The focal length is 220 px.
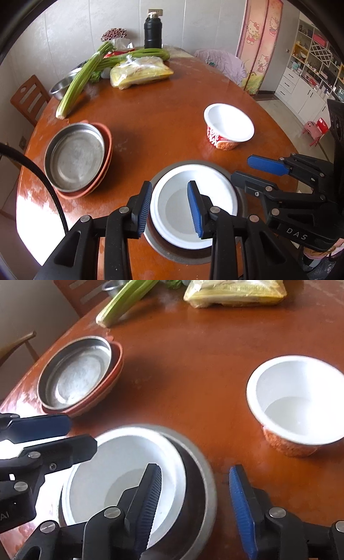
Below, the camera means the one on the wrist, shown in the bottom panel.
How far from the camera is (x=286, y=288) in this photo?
433 mm

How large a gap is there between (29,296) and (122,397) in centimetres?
118.9

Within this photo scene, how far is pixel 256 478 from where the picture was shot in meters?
0.19

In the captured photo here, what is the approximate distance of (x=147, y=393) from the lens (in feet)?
0.98

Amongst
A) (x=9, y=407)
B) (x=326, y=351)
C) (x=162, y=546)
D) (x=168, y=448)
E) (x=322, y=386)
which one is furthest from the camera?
(x=9, y=407)

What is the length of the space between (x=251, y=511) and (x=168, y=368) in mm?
272

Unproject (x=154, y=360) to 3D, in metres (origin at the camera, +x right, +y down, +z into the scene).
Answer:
(-0.029, -0.094, 0.344)

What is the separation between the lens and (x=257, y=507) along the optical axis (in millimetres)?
79

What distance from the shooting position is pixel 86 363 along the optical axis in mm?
333

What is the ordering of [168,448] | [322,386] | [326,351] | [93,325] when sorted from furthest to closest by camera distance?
1. [93,325]
2. [326,351]
3. [322,386]
4. [168,448]

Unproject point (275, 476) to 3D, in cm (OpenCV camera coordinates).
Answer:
(9.5, 5.3, 18.5)

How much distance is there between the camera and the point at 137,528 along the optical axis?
7.7 centimetres

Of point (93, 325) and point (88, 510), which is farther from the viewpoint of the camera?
point (93, 325)

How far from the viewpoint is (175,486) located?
151 mm

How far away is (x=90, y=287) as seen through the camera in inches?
41.81

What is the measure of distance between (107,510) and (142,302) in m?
0.57

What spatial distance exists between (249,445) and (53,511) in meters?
0.23

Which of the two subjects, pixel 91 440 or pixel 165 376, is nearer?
pixel 91 440

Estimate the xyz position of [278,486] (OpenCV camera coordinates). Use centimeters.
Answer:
(9.5, 6.2, 17.9)

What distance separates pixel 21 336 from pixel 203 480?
1.29m

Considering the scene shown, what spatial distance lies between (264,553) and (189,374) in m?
0.27

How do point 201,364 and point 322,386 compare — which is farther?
point 201,364

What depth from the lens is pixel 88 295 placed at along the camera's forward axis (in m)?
1.07
